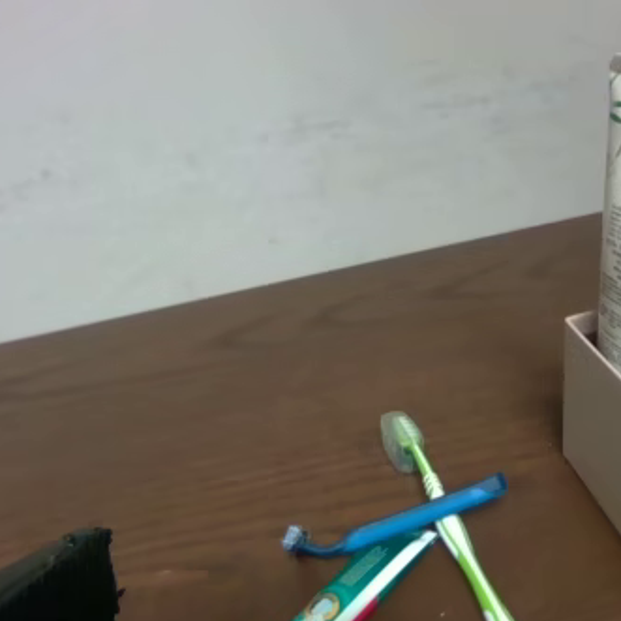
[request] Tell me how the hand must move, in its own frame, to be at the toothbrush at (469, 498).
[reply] 4.0 cm right / 14.0 cm down / 17.6 cm forward
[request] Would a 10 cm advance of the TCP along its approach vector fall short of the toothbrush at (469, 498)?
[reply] yes
